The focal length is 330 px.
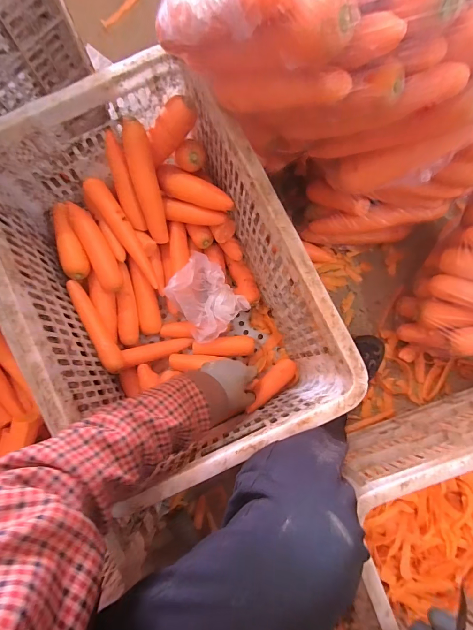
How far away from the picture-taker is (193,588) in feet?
0.814

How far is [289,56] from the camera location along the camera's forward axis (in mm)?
311

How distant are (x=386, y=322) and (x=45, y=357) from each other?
0.619m

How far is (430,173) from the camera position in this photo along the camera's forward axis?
0.437 meters

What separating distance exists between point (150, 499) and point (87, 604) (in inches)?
5.96

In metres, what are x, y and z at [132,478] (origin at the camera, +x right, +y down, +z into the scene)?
(-0.102, 0.160, 0.301)

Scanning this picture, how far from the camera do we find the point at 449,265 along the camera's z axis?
0.580 meters

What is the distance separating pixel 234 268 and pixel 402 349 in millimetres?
367

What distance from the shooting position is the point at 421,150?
15.98 inches

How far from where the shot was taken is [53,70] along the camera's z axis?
1.818 ft

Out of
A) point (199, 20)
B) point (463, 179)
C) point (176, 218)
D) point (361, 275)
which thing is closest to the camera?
point (199, 20)

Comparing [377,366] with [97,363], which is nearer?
[97,363]

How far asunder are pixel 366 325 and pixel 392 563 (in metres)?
0.433

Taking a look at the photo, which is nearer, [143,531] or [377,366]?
[143,531]

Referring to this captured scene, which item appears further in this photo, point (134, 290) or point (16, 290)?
point (134, 290)

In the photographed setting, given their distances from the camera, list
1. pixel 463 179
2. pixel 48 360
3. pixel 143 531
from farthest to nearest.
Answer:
pixel 463 179 > pixel 143 531 > pixel 48 360

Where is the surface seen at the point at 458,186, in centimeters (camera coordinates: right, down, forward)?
(31.1, -17.7, 50.4)

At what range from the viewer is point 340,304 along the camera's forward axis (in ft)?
2.284

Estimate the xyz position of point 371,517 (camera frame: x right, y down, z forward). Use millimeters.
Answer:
(232, 354, 560)

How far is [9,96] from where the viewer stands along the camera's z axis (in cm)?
52.8

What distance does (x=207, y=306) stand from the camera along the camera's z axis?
609 mm

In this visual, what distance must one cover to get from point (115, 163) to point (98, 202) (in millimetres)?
69

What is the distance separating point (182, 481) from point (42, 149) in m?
0.501
